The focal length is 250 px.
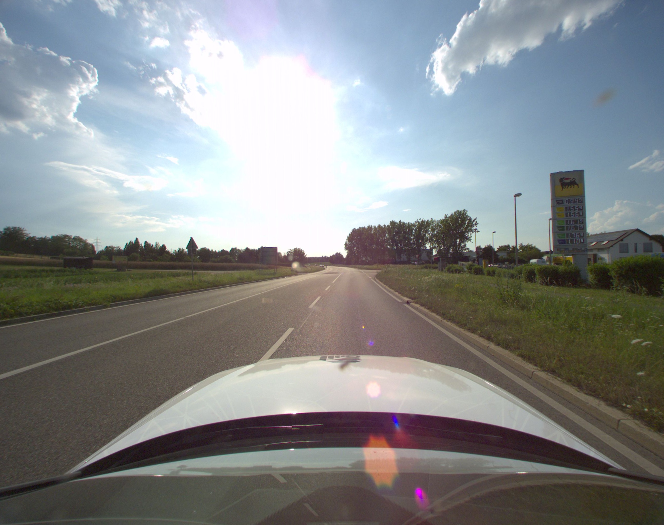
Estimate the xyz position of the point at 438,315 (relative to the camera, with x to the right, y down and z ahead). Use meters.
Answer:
(2.80, 1.46, 6.82)

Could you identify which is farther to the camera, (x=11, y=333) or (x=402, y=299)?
(x=402, y=299)

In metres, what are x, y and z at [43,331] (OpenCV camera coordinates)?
(-6.96, 1.64, 5.89)

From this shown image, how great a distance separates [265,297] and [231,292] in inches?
145

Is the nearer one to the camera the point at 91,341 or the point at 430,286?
the point at 91,341

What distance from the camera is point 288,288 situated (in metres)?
16.3

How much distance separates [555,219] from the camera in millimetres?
15048

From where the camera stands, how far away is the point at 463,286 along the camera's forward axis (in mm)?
10140

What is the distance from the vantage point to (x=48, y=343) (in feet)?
16.2

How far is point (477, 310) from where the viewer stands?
6675 mm

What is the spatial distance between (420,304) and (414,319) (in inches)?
74.1

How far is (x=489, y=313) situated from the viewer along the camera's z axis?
5648 millimetres

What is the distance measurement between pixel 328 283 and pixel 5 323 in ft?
53.8

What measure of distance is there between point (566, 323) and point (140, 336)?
867cm

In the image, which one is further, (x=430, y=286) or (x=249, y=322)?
(x=430, y=286)

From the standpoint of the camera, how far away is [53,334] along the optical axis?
5646 mm

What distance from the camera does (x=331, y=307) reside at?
8925mm

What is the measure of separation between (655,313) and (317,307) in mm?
7973

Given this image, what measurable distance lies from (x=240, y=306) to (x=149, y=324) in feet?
10.0

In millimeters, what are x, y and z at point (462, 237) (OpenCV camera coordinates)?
(37824, -6982, 75022)

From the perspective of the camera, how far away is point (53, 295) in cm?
807

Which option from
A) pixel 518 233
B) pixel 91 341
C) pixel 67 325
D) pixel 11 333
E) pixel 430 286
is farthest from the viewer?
pixel 518 233

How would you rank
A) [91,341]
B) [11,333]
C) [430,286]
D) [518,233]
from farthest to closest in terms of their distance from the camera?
[518,233] > [430,286] > [11,333] > [91,341]
